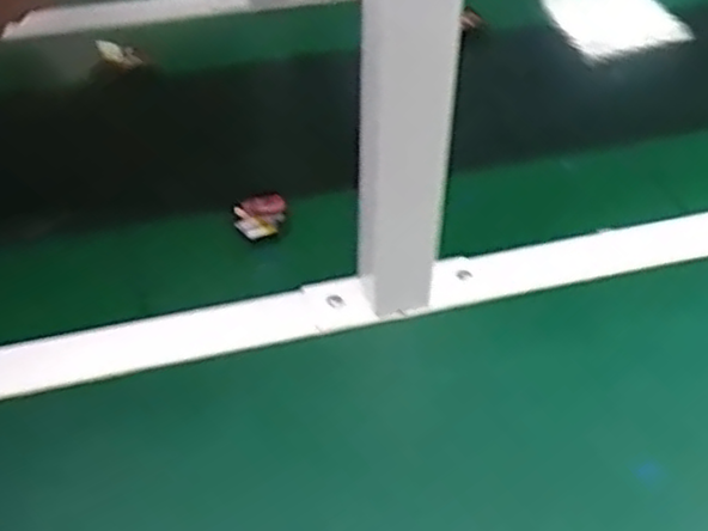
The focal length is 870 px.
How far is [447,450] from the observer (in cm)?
49.6

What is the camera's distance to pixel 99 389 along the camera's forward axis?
0.532 m

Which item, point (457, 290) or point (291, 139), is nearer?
point (457, 290)

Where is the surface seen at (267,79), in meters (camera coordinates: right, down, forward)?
(-0.085, -0.182, 0.853)

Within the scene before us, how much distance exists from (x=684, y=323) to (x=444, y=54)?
0.221 metres

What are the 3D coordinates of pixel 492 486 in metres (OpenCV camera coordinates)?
(0.080, 0.127, 0.501)

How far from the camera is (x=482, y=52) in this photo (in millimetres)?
825

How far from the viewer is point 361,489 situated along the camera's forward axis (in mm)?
488

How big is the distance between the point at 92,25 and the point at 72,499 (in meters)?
0.557

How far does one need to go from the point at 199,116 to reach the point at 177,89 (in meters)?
0.058

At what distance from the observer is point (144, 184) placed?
0.993m

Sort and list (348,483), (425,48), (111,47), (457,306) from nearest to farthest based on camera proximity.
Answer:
(425,48)
(348,483)
(457,306)
(111,47)

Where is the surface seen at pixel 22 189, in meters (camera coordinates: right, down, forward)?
(-0.368, -0.084, 0.971)

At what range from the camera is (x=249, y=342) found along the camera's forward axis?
22.53 inches

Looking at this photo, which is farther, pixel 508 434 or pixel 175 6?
pixel 175 6

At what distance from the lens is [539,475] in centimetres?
50.3

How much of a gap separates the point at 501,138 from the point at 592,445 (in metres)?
0.336

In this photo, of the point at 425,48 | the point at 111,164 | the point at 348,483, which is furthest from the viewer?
the point at 111,164

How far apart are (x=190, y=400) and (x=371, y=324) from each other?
12.5 centimetres

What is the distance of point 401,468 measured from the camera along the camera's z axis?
492 millimetres

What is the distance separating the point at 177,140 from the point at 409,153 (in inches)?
18.74

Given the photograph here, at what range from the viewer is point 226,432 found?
507 millimetres

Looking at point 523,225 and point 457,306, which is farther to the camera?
point 523,225
